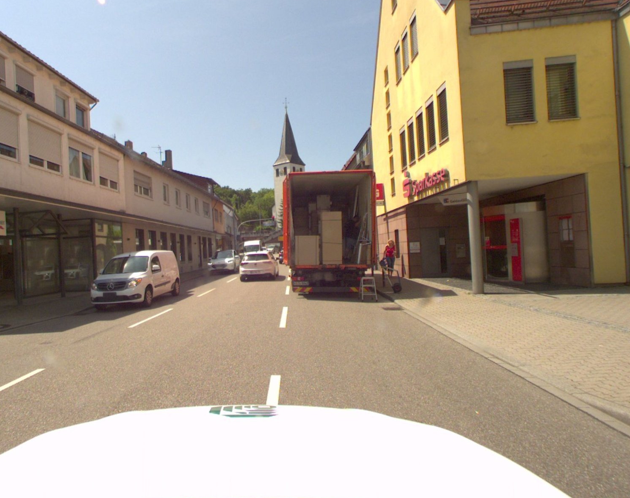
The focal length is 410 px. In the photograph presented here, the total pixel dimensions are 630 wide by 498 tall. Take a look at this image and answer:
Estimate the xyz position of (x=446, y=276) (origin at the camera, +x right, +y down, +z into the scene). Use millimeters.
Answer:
(5040, 1123, 17989)

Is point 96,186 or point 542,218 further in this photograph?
point 96,186

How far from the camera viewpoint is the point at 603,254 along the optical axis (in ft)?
40.9

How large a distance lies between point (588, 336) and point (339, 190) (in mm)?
11724

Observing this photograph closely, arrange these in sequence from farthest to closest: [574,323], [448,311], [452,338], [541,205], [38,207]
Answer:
[541,205] > [38,207] > [448,311] > [574,323] > [452,338]

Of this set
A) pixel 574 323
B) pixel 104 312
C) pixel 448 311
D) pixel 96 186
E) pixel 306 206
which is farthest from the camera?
pixel 306 206

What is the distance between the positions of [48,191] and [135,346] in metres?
10.3

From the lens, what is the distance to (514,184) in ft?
45.9

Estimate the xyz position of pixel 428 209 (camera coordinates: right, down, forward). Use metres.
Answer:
(4.37, -1.61, 18.09)

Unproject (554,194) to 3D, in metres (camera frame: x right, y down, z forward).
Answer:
(6.82, -1.59, 13.76)

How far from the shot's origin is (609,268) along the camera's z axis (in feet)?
40.9

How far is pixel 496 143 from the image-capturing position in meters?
12.2

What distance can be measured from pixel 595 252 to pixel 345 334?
8.31m

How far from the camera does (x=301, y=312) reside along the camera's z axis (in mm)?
10168

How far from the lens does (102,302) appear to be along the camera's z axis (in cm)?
1178

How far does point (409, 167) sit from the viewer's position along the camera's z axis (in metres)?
17.1

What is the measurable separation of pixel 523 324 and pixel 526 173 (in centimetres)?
556

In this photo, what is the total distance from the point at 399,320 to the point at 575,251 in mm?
6722

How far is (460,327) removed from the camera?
8.36m

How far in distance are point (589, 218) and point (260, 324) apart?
369 inches

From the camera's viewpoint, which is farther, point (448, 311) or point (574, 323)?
point (448, 311)

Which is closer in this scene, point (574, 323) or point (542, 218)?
point (574, 323)

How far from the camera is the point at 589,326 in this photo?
25.7ft
